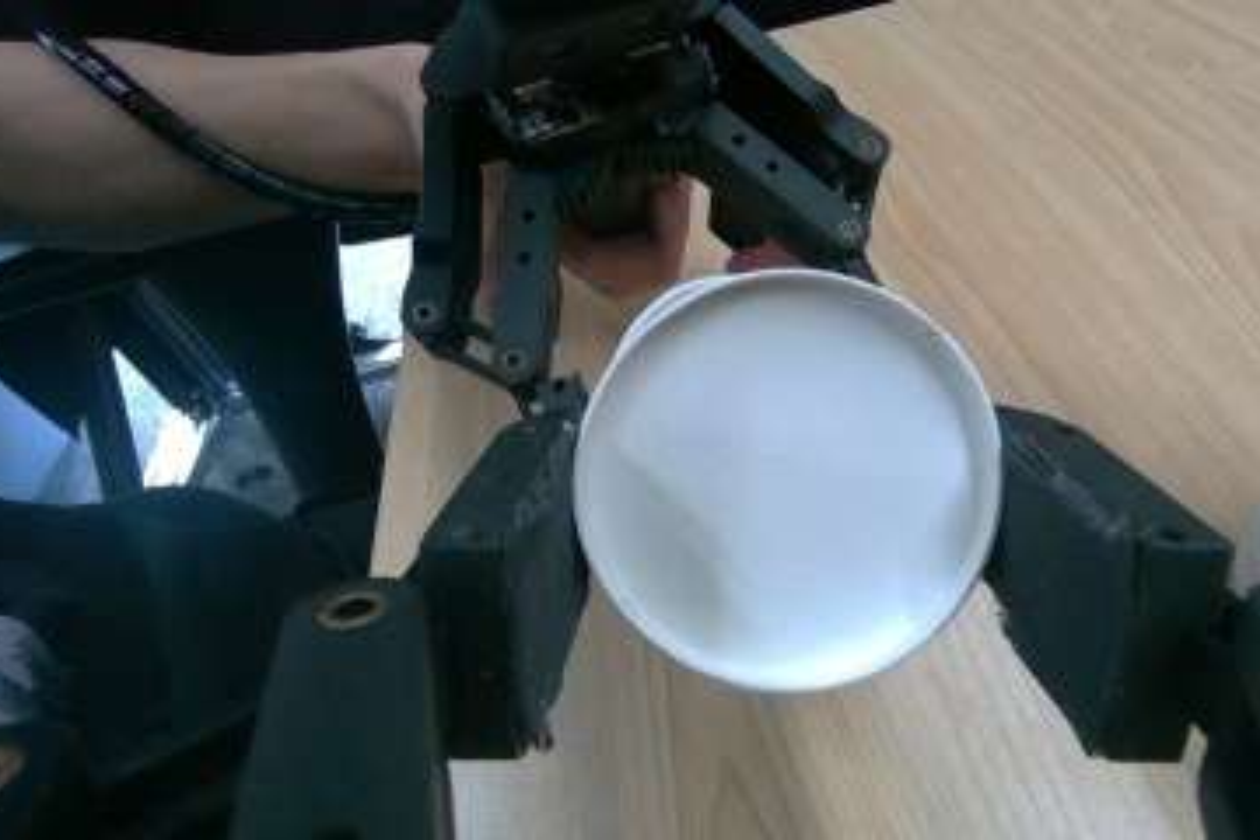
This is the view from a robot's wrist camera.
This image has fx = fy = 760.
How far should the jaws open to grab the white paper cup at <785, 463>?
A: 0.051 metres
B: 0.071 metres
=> A
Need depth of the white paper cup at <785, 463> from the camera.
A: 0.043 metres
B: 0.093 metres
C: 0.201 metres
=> B
